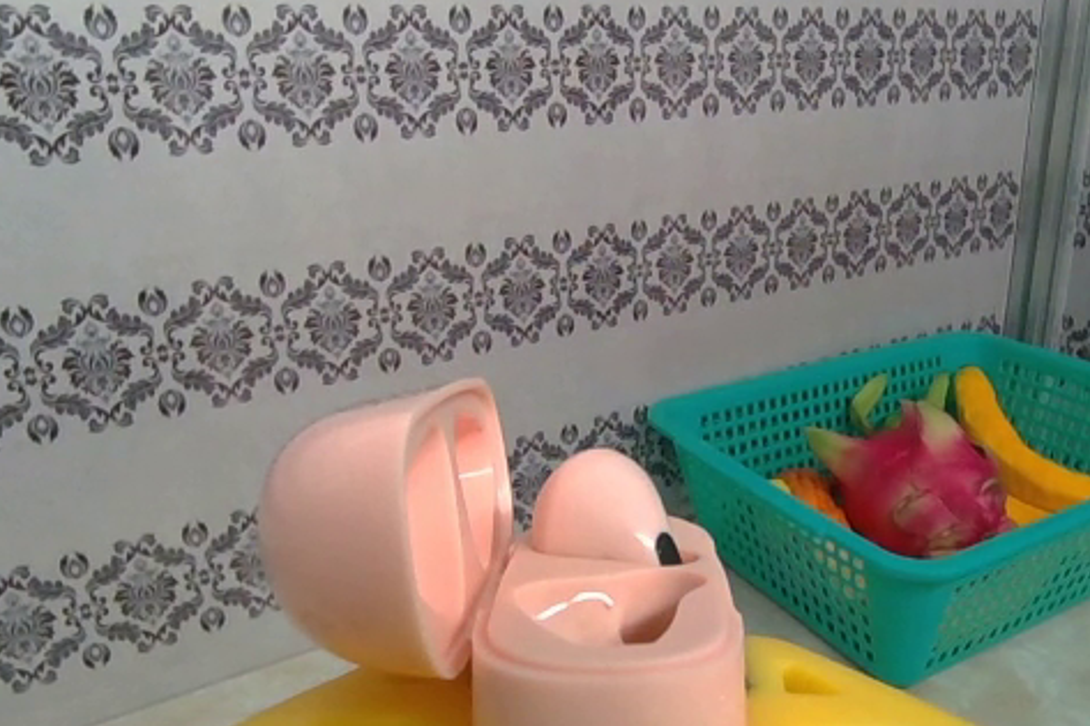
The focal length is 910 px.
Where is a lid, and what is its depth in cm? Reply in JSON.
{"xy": [383, 522], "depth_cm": 6.5}
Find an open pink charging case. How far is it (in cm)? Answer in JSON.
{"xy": [591, 720], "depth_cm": 6.0}
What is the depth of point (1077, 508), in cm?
49.0
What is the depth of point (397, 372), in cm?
54.3
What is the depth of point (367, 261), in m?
0.52
